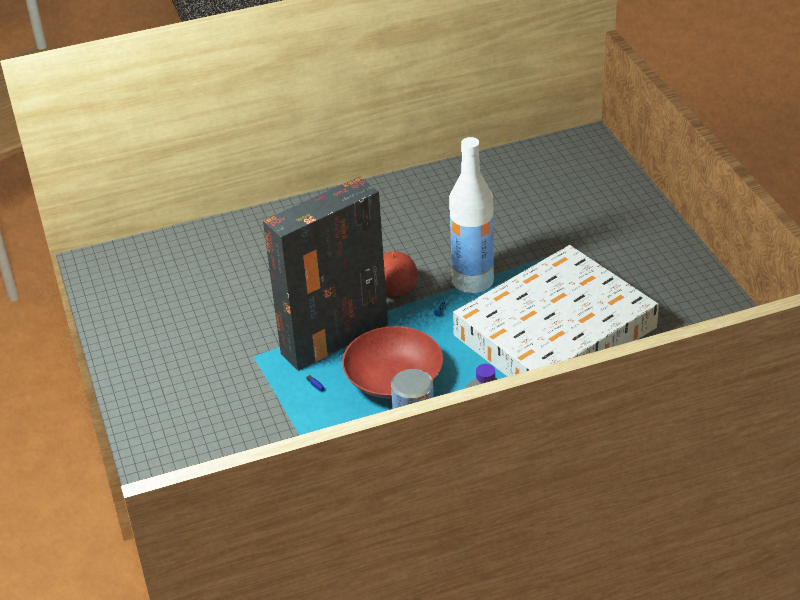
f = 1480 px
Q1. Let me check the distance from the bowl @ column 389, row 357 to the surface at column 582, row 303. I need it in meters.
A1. 0.34

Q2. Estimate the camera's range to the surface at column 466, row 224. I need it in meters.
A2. 2.56

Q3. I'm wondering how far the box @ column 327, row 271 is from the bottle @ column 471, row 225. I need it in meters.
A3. 0.28

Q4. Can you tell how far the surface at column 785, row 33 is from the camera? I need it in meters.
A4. 4.86

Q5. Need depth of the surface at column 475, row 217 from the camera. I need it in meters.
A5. 2.55

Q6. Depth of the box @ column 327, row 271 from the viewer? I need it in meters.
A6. 2.44

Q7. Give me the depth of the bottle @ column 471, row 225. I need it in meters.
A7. 2.56

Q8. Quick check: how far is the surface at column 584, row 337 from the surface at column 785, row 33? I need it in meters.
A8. 2.74

